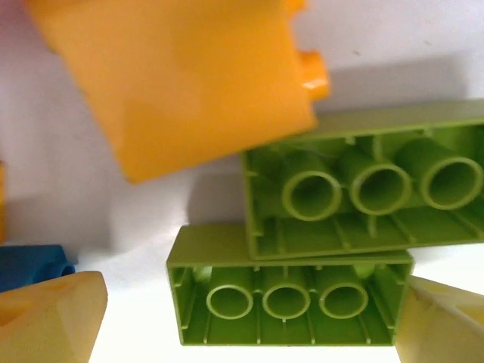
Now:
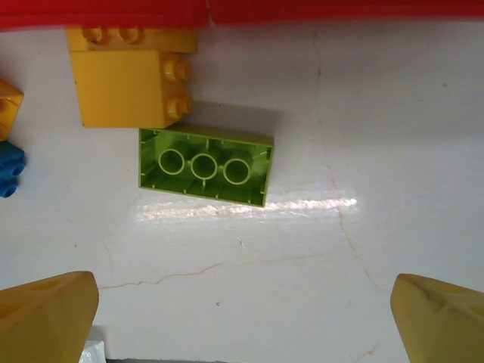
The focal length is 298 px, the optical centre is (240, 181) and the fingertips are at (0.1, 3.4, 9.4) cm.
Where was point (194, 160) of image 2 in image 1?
[360, 182]
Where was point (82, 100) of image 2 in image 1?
[113, 129]
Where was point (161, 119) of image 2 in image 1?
[307, 112]
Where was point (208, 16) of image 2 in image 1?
out of view
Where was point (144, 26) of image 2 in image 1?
out of view
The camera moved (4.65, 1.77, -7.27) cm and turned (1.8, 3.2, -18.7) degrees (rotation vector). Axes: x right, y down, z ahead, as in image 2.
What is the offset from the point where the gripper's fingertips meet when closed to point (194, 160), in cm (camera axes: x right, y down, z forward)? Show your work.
Same point in image 1: (360, 182)
Lens distortion: small
With the camera's turn undone = (360, 182) rotated by (-1.8, -3.2, 18.7) degrees = (334, 226)
Parallax in x = 334 - 194 = 140 px
Pixels from centre = 334 - 240 = 94 px
Depth = (focal length · move right - pixels from centre · move ahead) / parallax = (298 · 4.65 - 94 · (-7.27)) / 140 = (1385.7 - (-683.38)) / 140 = 2069.08 / 140 = 14.8 cm
Right of the camera = (x - centre x) · depth / focal length = (194 - 240) · 14.8 / 298 = -2.3 cm
Down from the camera = (y - centre y) · depth / focal length = (160 - 181) · 14.8 / 298 = -1.0 cm
From the fingertips = (right, down, depth) - fingertips = (-2.3, -1.0, 14.8) - (0.1, 3.4, 9.4) = (-2.4, -4.4, 5.4) cm
Between the fingers? no
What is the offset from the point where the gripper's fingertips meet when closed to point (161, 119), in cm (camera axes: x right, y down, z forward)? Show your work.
Same point in image 1: (307, 112)
Lens distortion: small
With the camera's turn undone = (307, 112) rotated by (-1.8, -3.2, 18.7) degrees = (306, 144)
Parallax in x = 306 - 161 = 145 px
Pixels from centre = 306 - 240 = 66 px
Depth = (focal length · move right - pixels from centre · move ahead) / parallax = (298 · 4.65 - 66 · (-7.27)) / 145 = (1385.7 - (-479.82)) / 145 = 1865.52 / 145 = 12.9 cm
Right of the camera = (x - centre x) · depth / focal length = (161 - 240) · 12.9 / 298 = -3.4 cm
Down from the camera = (y - centre y) · depth / focal length = (119 - 181) · 12.9 / 298 = -2.7 cm
From the fingertips = (right, down, depth) - fingertips = (-3.4, -2.7, 12.9) - (0.1, 3.4, 9.4) = (-3.5, -6.1, 3.5) cm
Between the fingers? no
